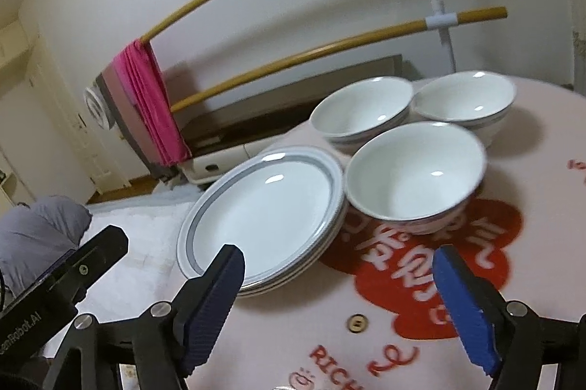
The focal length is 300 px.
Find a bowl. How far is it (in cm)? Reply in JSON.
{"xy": [362, 109], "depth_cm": 38.0}
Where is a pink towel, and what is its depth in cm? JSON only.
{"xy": [137, 65], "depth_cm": 133.6}
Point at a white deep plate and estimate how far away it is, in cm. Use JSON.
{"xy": [279, 203], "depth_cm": 33.6}
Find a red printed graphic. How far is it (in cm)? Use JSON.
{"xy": [389, 262], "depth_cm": 24.1}
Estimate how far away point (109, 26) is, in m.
1.501
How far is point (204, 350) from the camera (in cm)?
7.1
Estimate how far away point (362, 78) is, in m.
1.331
